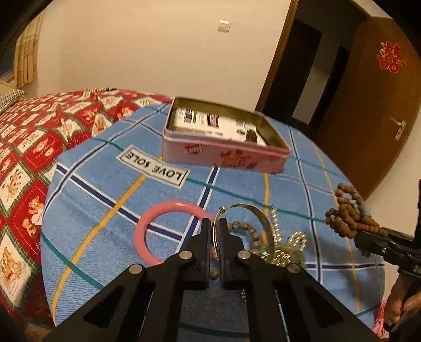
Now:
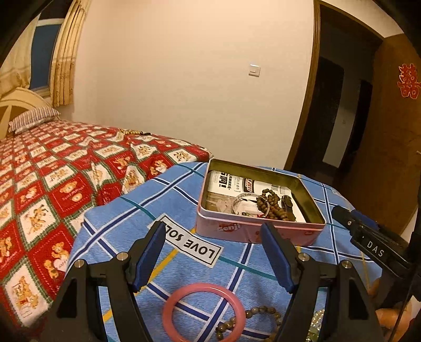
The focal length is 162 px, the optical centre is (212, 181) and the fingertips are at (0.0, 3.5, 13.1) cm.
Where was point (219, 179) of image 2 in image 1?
[184, 115]
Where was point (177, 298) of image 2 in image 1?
[148, 219]
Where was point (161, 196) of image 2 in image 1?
[129, 132]
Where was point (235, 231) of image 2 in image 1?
[200, 153]
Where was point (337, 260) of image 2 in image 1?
[306, 190]
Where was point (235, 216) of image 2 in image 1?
[199, 137]
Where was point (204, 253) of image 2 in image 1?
[172, 176]
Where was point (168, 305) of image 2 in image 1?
[139, 227]
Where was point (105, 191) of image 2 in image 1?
[75, 139]
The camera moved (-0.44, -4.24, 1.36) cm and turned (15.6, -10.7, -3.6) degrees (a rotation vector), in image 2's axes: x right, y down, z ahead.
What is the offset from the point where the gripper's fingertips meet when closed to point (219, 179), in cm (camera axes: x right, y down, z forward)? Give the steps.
Match in image 1: (184, 115)
Lens distortion: too large to triangulate
Estimated depth ≈ 32.3 cm
Right of the camera = (x - centre x) * depth / focal length = (219 - 212) * 32.3 / 162 = 1.4 cm
Down from the camera = (y - centre y) * depth / focal length = (179 - 181) * 32.3 / 162 = -0.4 cm
From the fingertips = (right, down, depth) - fingertips = (1.4, -0.4, 32.3) - (0.0, 3.5, 13.1) = (1.4, -3.9, 19.2) cm
Would closing now pinch that exact spot? no
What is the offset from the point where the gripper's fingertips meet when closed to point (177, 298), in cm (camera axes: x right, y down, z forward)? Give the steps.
Match in image 1: (148, 219)
Lens distortion: too large to triangulate
Estimated depth ≈ 12.6 cm
Right of the camera ≈ -3.4 cm
Down from the camera ≈ 11.4 cm
From the fingertips = (right, down, depth) - fingertips = (-3.4, 11.4, 12.6) - (0.0, 3.5, 13.1) = (-3.4, 7.9, -0.5) cm
Would closing now pinch that exact spot? no
